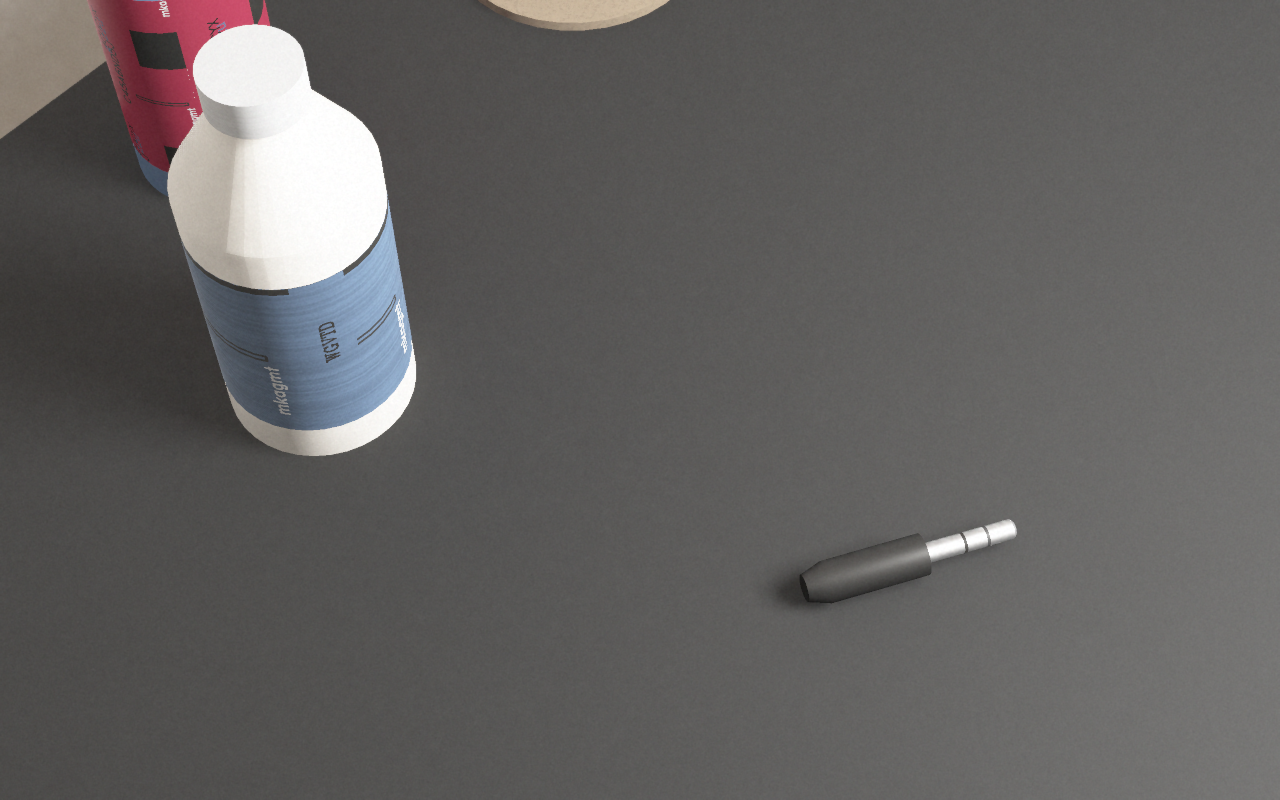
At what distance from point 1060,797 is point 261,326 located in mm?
269

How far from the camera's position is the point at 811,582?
2.035 feet

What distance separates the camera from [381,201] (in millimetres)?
596

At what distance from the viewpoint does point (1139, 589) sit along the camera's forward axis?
0.631 meters

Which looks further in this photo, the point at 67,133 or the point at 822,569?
the point at 67,133

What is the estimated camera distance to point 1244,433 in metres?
0.663

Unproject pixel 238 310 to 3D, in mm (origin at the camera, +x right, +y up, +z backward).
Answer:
(-117, 26, -600)

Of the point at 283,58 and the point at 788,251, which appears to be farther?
the point at 788,251

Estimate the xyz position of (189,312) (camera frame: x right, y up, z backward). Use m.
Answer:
(-0.151, 0.029, -0.693)

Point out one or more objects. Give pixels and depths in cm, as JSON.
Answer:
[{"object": "bottle", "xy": [291, 250], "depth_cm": 57.6}]

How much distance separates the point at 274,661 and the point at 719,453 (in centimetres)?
15.4

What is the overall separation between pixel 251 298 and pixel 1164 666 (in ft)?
0.953

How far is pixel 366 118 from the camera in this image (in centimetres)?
74.1

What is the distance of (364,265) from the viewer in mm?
599

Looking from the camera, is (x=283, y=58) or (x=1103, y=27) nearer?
(x=283, y=58)

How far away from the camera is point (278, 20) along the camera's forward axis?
769 millimetres

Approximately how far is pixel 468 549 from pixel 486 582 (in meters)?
0.013

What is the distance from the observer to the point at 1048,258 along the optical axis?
2.307ft
